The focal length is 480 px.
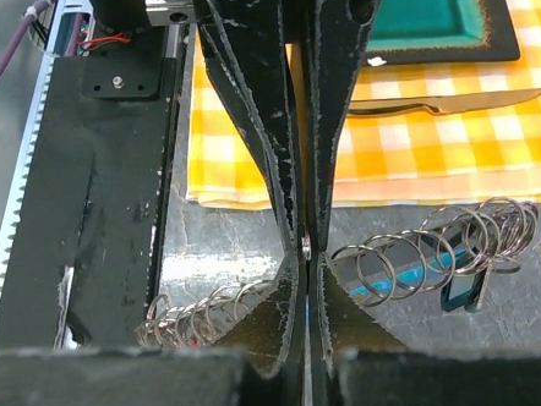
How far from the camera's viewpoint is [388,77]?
44.3 centimetres

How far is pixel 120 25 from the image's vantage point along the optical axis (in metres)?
0.46

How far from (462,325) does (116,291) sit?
0.27 m

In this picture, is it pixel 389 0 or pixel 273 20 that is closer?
pixel 273 20

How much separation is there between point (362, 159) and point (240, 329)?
1.108ft

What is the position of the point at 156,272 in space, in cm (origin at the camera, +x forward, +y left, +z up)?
(39.5, 9.1, -5.5)

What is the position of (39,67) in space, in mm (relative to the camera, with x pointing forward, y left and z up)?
(480, 221, 131)

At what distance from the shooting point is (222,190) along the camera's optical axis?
0.41 meters

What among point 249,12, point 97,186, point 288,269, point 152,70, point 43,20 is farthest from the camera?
point 43,20

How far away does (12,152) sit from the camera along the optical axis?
0.45 meters

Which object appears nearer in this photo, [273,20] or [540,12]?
[273,20]

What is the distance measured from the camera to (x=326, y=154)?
13.6 centimetres

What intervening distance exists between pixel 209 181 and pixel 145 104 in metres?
0.11

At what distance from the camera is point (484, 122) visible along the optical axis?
418 mm

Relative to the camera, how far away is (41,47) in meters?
0.49

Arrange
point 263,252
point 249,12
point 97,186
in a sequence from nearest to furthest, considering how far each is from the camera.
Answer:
point 249,12 → point 263,252 → point 97,186

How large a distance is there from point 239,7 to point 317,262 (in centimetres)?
7.0

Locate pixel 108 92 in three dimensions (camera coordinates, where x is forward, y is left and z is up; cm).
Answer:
(45.2, 14.8, 10.2)

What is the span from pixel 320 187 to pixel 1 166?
388 millimetres

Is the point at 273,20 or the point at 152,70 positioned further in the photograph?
the point at 152,70

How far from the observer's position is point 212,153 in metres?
0.42

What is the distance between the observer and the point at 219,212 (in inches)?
16.09

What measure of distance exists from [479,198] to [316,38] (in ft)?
1.06
